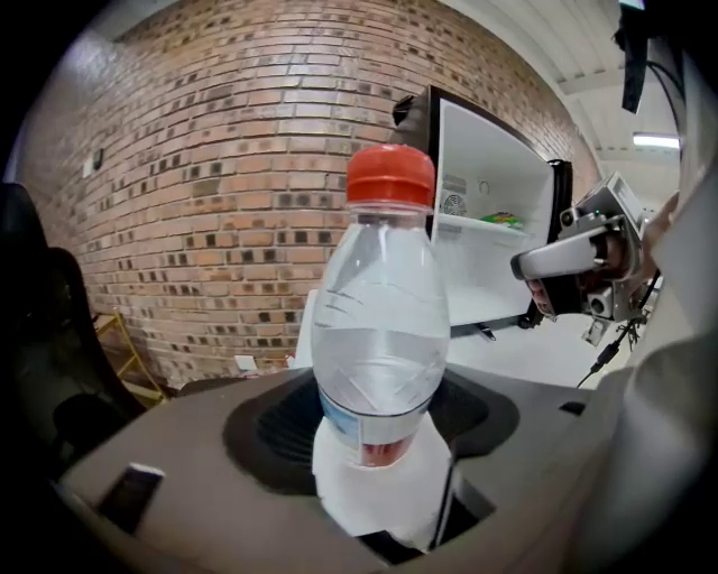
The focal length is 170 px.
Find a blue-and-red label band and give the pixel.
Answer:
[357, 436]

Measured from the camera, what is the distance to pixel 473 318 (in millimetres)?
325

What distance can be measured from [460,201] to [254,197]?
0.63 meters

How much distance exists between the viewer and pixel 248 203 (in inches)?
16.99

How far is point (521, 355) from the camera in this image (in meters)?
0.29

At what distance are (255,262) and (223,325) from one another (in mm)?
306

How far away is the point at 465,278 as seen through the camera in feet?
1.76

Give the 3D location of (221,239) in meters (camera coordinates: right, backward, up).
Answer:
(-0.485, -0.441, 0.137)

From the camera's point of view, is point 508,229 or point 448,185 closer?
point 508,229

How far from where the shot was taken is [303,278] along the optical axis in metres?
0.56

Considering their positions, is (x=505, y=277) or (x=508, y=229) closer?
(x=508, y=229)

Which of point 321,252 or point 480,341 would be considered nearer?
point 480,341

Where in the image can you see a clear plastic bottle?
(376, 326)

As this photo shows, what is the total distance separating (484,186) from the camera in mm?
441

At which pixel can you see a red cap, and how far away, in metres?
(388, 175), 0.041 metres

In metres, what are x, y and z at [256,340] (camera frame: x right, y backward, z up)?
(-0.455, -0.584, -0.238)

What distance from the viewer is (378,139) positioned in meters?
0.45

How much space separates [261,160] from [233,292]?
0.45m

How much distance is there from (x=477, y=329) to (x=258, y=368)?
2.794 ft

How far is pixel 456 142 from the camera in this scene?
285 millimetres
